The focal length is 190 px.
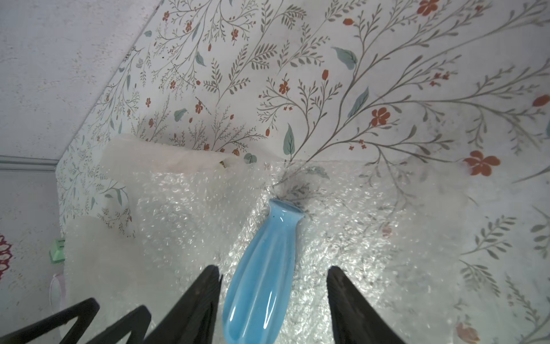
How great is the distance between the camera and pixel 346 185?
186 millimetres

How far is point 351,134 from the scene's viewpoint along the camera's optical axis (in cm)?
18.7

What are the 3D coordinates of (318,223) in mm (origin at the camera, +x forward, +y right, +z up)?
(197, 48, -52)

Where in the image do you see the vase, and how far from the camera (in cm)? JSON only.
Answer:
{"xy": [262, 277], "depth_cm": 16.8}

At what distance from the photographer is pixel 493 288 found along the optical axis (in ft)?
0.445

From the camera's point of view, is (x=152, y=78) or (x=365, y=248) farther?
(x=152, y=78)

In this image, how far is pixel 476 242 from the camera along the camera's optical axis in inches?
5.55

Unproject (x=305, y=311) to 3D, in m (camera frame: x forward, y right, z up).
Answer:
(0.199, 0.035, -0.138)

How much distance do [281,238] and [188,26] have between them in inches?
13.55

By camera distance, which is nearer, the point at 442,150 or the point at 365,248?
the point at 442,150

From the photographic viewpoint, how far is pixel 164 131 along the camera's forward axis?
1.095 ft

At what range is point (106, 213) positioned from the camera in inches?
16.62

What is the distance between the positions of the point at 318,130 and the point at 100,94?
56.1 centimetres

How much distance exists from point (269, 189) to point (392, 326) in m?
0.161

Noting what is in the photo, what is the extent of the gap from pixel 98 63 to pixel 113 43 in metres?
0.065

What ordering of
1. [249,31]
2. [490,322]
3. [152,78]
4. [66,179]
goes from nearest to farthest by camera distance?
[490,322] → [249,31] → [152,78] → [66,179]

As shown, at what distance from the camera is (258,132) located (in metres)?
0.238

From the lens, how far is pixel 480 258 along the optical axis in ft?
0.457
